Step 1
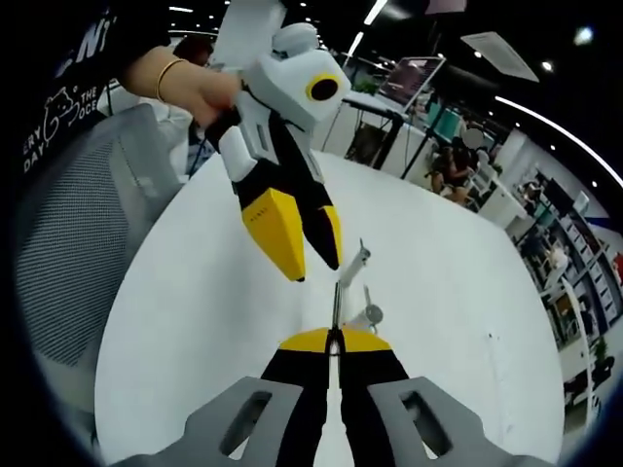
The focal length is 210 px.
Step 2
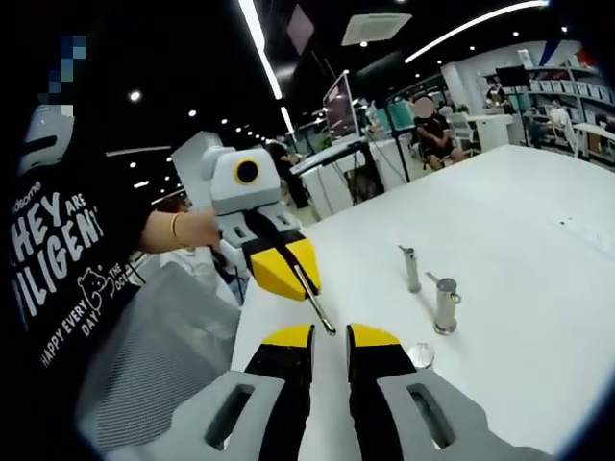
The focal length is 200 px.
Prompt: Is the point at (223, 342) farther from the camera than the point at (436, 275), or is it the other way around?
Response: the point at (223, 342)

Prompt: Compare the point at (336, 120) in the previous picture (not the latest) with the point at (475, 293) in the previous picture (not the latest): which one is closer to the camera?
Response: the point at (475, 293) in the previous picture (not the latest)

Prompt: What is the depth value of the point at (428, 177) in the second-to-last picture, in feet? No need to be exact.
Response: 7 ft

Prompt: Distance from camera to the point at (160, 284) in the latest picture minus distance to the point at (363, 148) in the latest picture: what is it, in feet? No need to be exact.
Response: -2 ft

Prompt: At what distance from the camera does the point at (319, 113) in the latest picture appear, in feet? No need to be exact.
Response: 15 ft

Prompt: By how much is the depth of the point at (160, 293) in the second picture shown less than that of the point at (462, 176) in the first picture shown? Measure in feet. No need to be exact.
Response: 5 ft

